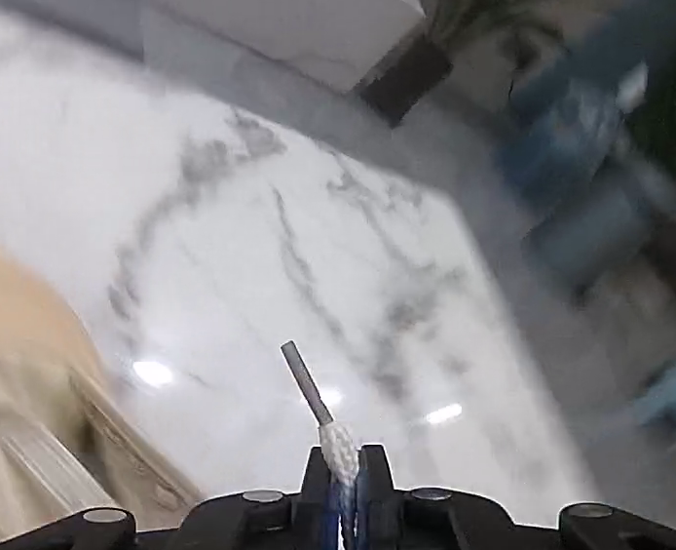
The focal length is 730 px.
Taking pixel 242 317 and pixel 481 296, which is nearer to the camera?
pixel 242 317

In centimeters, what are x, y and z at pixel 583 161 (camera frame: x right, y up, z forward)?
(75.1, 35.0, 212.6)

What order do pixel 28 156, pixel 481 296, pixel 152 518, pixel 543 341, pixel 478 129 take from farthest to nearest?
pixel 478 129
pixel 543 341
pixel 481 296
pixel 28 156
pixel 152 518

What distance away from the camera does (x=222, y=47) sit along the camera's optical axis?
1496 millimetres

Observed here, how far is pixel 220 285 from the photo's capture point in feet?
1.262

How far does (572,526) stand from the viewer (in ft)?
0.314

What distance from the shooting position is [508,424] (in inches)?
19.99

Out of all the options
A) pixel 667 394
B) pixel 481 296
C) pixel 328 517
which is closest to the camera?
pixel 328 517

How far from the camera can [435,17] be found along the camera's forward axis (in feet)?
5.847

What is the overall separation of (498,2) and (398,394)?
154.5 centimetres

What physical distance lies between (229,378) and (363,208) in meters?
0.245

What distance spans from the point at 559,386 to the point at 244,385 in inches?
55.13

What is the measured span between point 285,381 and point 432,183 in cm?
150.1

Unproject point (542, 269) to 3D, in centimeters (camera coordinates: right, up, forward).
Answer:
(57.7, 1.7, 200.8)

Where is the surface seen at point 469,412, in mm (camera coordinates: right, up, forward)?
(88, -92, 478)

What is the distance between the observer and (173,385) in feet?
1.048

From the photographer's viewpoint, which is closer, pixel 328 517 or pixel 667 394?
pixel 328 517

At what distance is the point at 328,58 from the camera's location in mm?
1655

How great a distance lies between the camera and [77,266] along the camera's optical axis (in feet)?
1.053

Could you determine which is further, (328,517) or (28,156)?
(28,156)

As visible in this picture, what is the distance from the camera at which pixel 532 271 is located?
1938 mm

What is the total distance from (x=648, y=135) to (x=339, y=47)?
1316mm

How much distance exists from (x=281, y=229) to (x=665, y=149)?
7.493 feet
